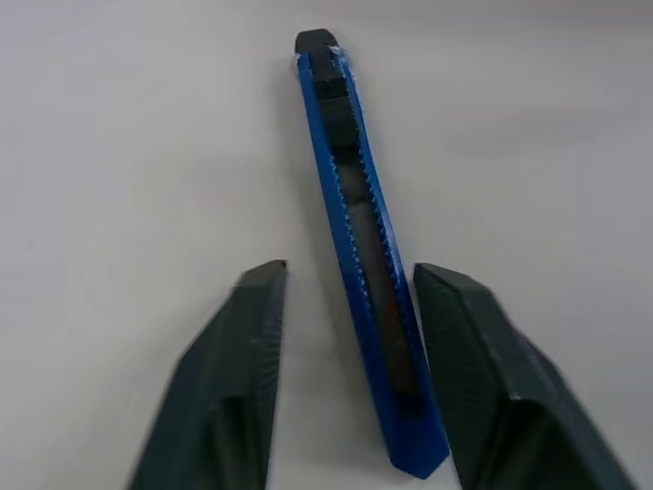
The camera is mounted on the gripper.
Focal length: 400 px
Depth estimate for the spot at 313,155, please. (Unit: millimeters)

119 mm

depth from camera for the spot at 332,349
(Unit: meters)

0.100 m

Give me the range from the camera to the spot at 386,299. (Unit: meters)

0.106 m

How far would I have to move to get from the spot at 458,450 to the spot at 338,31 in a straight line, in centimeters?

12.7 cm

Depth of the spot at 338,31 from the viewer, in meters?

0.133 m

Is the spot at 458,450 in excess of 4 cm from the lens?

yes

